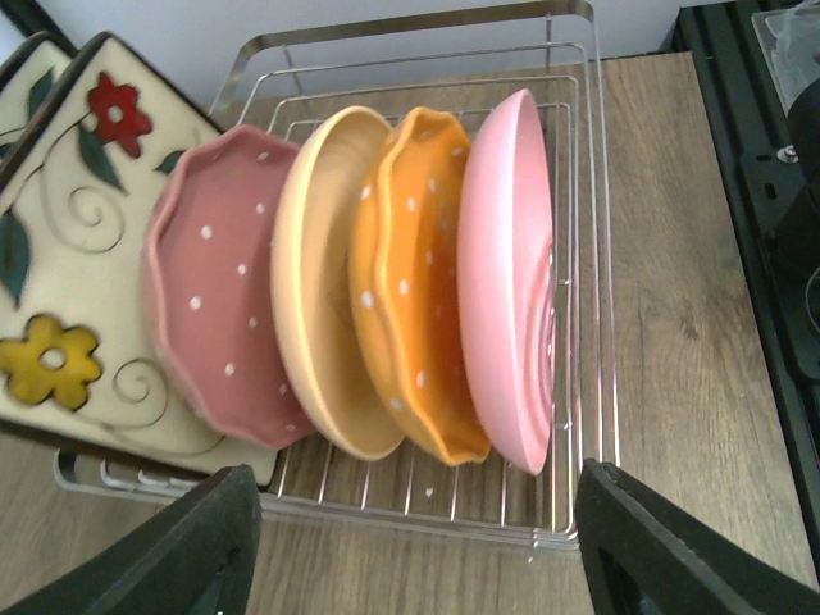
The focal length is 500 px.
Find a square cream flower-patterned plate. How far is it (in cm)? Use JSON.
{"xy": [83, 381], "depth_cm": 25.3}
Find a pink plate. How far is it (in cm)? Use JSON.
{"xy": [505, 223], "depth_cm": 18.8}
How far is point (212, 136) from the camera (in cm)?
32.7
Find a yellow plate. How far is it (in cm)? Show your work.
Location: (402, 246)
Edges: (403, 122), (425, 449)
Span in pixels = sqrt((425 - 403)^2 + (449 - 122)^2) = 328 px
Actual span: about 15.3 cm
Depth = focal length * actual span / span in pixels = 500 * 15.3 / 328 = 23.3 cm
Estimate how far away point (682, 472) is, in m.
0.317
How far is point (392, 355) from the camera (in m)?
0.207
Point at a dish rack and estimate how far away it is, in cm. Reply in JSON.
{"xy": [488, 502], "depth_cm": 33.1}
